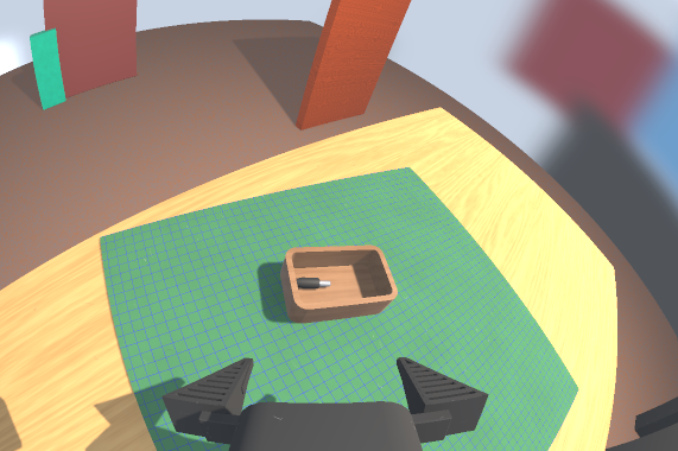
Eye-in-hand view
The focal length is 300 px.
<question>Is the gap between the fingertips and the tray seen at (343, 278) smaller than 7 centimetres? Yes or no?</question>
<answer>No.</answer>
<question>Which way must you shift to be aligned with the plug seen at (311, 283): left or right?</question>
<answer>Left.</answer>
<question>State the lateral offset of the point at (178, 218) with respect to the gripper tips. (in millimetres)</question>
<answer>Left 148 millimetres.</answer>
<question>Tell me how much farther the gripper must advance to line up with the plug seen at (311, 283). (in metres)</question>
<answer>0.112 metres.</answer>
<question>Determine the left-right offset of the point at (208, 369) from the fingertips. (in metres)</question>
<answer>Left 0.090 metres.</answer>
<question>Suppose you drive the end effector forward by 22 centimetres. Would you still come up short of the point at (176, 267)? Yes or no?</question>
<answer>No.</answer>
